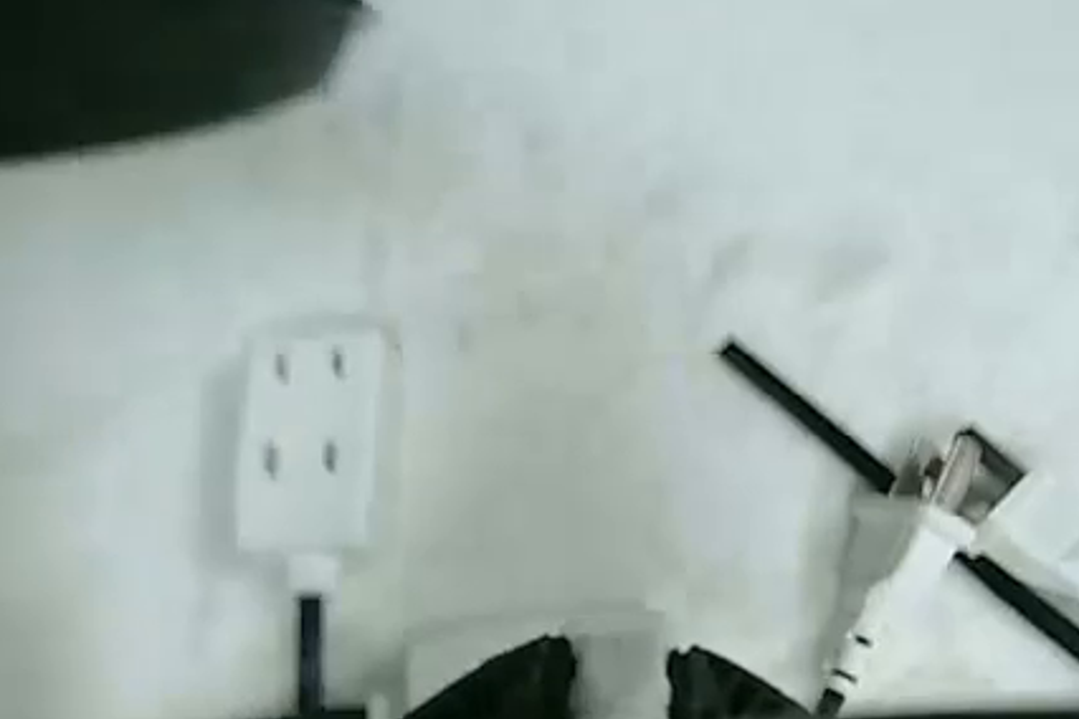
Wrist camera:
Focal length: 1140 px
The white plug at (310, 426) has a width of 3 cm.
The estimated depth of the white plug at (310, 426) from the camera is 24 cm.
